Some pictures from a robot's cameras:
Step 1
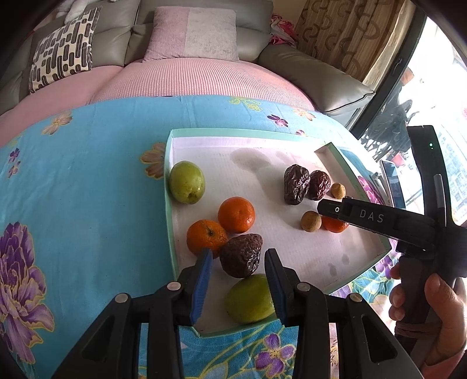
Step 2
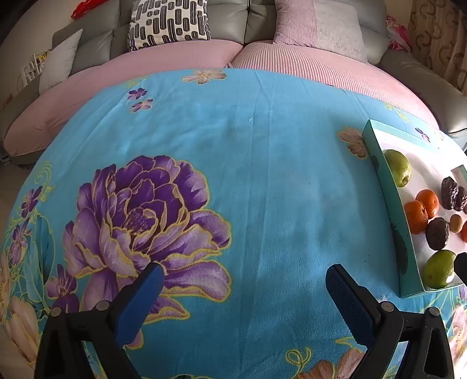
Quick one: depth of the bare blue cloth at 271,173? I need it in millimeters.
about 188 mm
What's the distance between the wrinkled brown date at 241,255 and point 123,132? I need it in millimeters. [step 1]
about 256 mm
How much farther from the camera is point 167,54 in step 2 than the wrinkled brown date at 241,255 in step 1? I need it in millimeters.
379 mm
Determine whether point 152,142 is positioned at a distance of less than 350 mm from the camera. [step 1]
yes
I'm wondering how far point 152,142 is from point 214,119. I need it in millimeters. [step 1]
about 121 mm
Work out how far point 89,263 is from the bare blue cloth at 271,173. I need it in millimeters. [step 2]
about 194 mm
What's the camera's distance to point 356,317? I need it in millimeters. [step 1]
about 51 mm
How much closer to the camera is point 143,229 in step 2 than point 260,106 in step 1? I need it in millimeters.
217 mm
